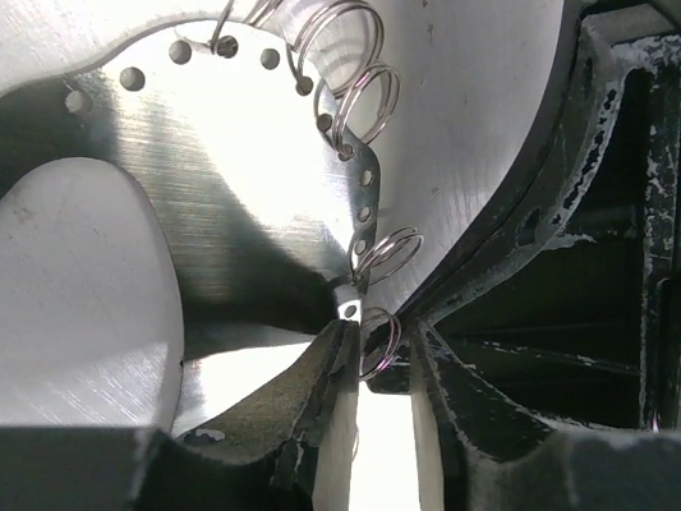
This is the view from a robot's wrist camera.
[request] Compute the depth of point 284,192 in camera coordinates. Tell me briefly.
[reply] The camera sees point 284,192 at a depth of 14.8 centimetres.
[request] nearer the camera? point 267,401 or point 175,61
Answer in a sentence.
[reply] For point 267,401 versus point 175,61, closer to the camera is point 267,401.
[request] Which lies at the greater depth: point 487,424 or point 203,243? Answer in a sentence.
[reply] Looking at point 487,424 and point 203,243, the one further back is point 203,243.
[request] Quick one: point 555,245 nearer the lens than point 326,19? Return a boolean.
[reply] True
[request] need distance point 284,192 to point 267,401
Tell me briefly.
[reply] Going straight from point 284,192 to point 267,401 covers 7.1 centimetres.
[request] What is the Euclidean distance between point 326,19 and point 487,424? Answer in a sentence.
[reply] The vector from point 326,19 to point 487,424 has a length of 10.4 centimetres.
